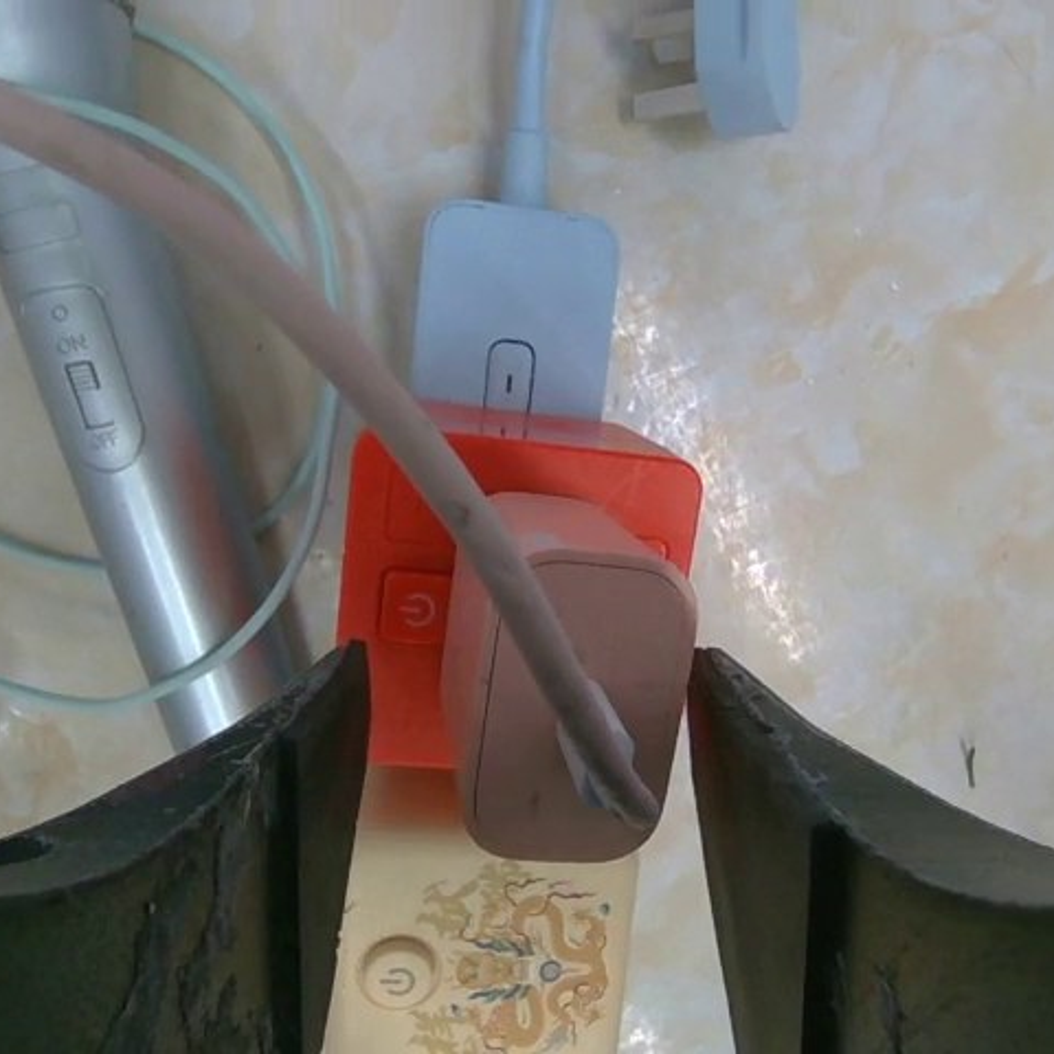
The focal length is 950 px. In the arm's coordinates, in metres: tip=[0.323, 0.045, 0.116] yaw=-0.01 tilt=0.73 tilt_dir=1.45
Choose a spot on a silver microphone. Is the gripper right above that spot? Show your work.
Silver microphone: at (77, 253)
Where the gripper would land: (528, 664)
Error right in the picture ≈ -0.087 m
Error up in the picture ≈ 0.070 m
Picture right, in the arm's axes = (cos(yaw), sin(yaw)) = (cos(-0.01), sin(-0.01)) = (1.000, -0.010)
Picture up, in the arm's axes = (-sin(yaw), cos(yaw)) = (0.010, 1.000)
Move = error right * picture right + error up * picture up = -0.087 * (1.000, -0.010) + 0.070 * (0.010, 1.000) = (-0.086, 0.071) m
Target = tip + move = (0.323, 0.045) + (-0.086, 0.071) = (0.237, 0.116) m
Distance to move = sqrt((-0.086)^2 + 0.071^2) = 0.112 m
Lined up (within 0.02 m)? 0.112 >= 0.02, so no
